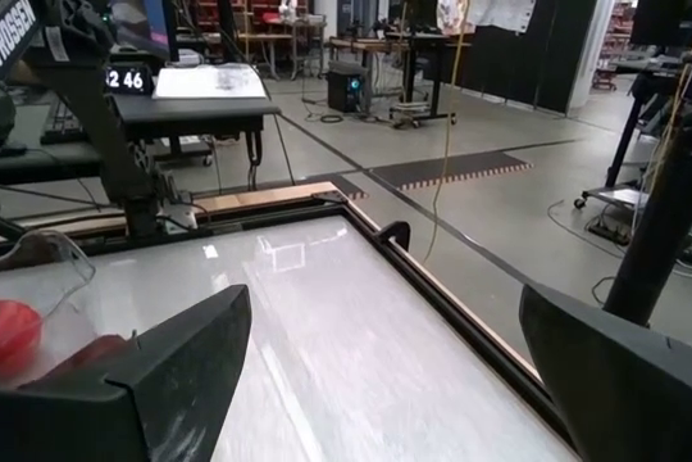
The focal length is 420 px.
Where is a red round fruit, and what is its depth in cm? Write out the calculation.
Location: (10, 329)
Opposite edges: (11, 300), (11, 376)
Span in pixels = 376 − 300 = 76 px
True span ≈ 8.2 cm
Distance from the camera = focal length × true span ÷ span in pixels = 420 × 8.2 ÷ 76 = 45.3 cm
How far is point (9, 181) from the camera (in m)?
0.904
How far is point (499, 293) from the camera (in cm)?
210.7
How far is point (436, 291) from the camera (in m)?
0.600
